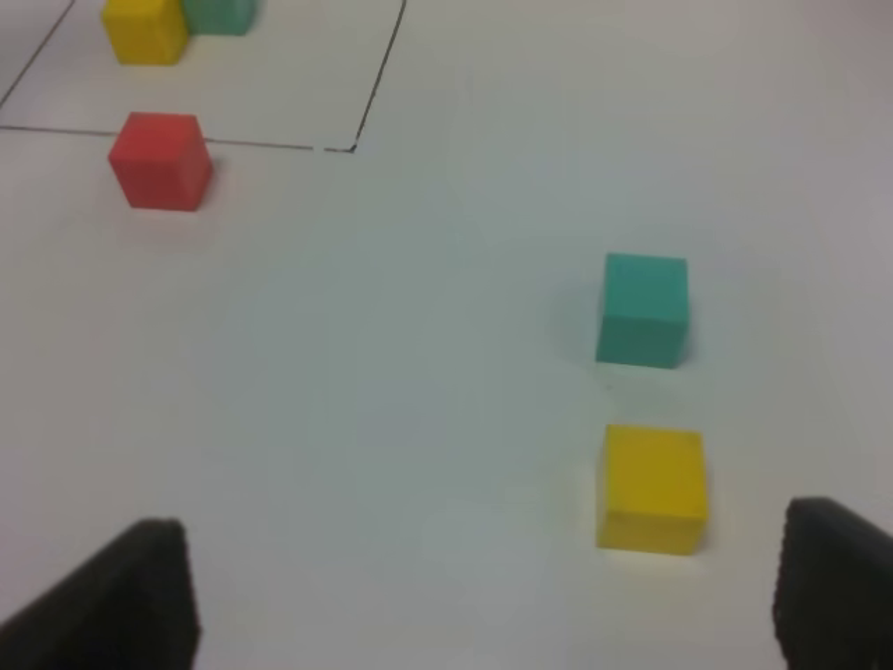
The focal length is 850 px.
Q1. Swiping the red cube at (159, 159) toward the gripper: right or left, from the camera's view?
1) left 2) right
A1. 2) right

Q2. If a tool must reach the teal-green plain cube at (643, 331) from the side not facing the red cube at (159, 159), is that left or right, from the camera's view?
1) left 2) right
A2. 2) right

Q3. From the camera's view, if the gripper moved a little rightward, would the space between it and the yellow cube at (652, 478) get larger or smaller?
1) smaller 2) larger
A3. 1) smaller

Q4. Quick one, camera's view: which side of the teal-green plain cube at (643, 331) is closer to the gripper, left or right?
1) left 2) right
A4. 1) left

